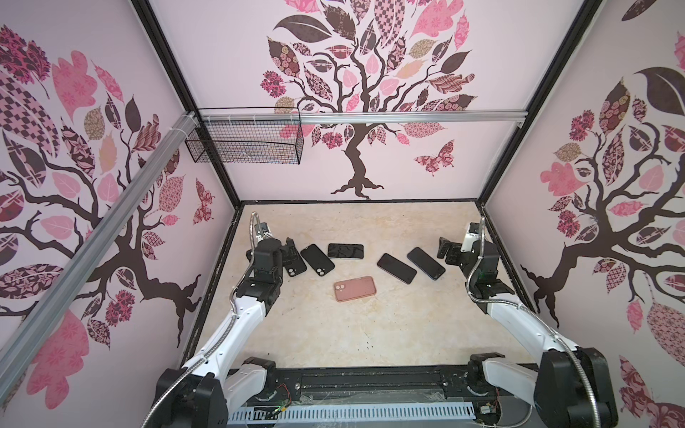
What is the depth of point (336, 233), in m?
1.128
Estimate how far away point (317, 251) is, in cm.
105.6
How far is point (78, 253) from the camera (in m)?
0.528
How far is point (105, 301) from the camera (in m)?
0.597
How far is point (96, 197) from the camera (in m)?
0.575
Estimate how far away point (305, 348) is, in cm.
82.7
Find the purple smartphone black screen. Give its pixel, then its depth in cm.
(402, 271), 99.7 cm
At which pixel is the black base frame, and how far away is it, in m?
(390, 386), 0.761 m
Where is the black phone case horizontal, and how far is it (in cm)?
(359, 251), 106.0 cm
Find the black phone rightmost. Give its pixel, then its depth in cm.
(417, 255), 103.6 cm
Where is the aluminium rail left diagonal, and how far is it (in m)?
(68, 274), 0.499 m
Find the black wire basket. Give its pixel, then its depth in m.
(210, 141), 0.975 m
